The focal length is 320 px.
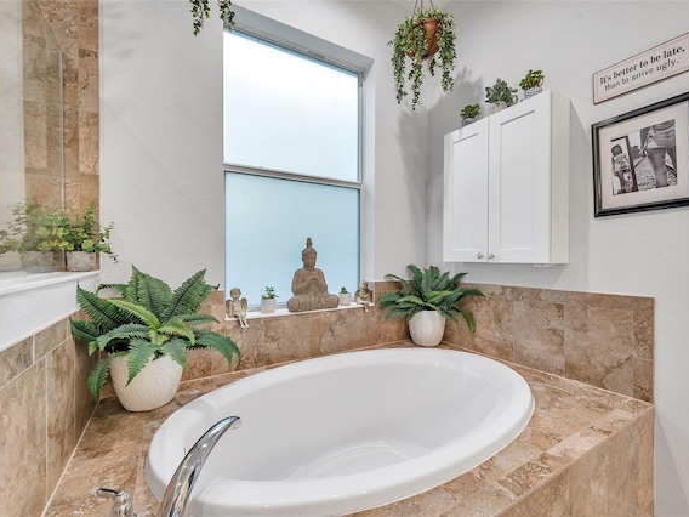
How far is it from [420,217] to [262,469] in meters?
1.80

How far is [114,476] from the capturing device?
874mm

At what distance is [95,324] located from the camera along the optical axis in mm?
1161

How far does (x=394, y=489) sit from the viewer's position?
744 millimetres

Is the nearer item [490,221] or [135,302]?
[135,302]

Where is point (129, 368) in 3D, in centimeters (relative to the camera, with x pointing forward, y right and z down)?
(104, -68, 35)

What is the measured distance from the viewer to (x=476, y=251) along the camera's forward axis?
1.80 metres

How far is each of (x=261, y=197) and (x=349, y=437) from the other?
4.68 feet

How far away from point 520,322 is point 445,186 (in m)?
0.93

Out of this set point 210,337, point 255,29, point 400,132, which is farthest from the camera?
point 400,132

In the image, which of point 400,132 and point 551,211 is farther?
point 400,132

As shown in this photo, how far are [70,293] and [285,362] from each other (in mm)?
1032

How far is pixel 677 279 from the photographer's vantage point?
1.21 metres

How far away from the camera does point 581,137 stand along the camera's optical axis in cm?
151

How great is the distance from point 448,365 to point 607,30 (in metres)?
1.77

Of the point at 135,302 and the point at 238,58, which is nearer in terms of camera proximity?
the point at 135,302

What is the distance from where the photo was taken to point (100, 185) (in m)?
1.44

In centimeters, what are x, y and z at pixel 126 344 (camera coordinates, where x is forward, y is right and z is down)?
(125, -83, 33)

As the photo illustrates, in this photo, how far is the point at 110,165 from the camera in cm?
147

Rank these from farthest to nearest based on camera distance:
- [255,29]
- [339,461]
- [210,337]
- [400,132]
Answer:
[400,132], [255,29], [339,461], [210,337]

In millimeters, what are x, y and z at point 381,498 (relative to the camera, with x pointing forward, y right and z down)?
(734, 87, 553)

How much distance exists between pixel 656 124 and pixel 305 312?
1845mm

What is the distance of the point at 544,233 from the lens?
148 cm
